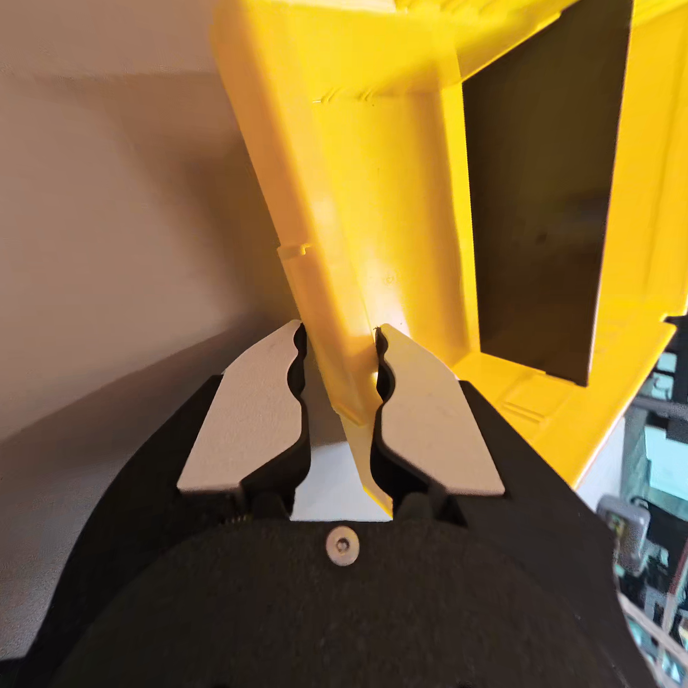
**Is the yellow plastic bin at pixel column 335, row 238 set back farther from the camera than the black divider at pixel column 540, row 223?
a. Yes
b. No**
b

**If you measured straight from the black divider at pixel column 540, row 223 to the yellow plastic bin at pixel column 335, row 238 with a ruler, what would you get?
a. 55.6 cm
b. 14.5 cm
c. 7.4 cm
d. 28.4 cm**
b

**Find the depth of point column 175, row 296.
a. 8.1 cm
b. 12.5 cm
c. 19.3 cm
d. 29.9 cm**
b

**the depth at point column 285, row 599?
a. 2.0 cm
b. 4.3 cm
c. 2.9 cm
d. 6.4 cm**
b

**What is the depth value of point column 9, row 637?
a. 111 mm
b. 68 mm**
a

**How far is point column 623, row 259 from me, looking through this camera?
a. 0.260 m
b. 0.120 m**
a

